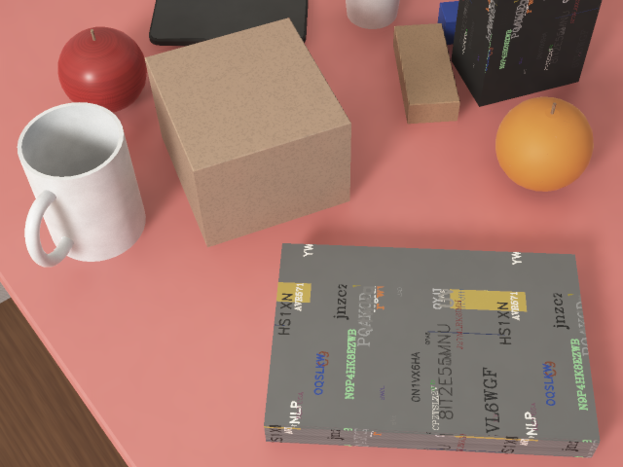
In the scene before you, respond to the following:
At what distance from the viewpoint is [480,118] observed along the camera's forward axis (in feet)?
2.62

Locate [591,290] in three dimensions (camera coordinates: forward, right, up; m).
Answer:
(0.689, 0.208, -0.042)

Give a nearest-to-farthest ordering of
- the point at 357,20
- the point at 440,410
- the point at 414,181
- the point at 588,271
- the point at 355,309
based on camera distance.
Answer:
the point at 440,410
the point at 355,309
the point at 588,271
the point at 414,181
the point at 357,20

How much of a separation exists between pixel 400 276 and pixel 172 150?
21.1 cm

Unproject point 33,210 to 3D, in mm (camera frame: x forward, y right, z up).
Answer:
(638, -192, 16)

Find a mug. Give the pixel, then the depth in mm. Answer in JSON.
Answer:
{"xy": [85, 201], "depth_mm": 658}

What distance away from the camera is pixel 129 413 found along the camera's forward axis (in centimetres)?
63.6

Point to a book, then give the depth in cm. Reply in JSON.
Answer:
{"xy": [430, 351], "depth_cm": 63.2}

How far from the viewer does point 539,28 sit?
75.1 cm

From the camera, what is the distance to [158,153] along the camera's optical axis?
780 millimetres

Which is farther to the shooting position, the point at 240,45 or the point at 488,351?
the point at 240,45

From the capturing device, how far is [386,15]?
858 mm

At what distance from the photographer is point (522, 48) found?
0.76 m

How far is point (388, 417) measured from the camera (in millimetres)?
603

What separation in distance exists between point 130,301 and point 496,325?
10.58 inches

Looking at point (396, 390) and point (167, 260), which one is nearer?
point (396, 390)

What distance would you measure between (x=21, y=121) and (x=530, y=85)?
1.455 feet

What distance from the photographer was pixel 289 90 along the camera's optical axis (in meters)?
0.69

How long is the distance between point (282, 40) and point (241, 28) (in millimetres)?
147
